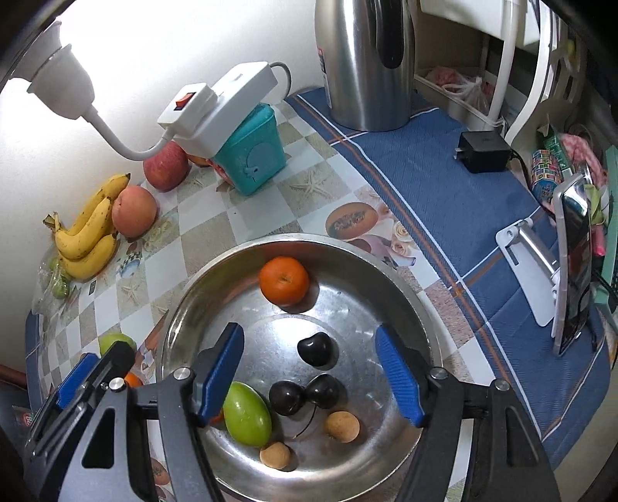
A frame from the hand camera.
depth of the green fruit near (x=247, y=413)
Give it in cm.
about 14.5 cm
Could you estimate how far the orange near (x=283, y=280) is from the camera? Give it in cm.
about 18.1 cm
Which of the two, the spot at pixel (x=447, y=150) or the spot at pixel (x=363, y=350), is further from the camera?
the spot at pixel (x=447, y=150)
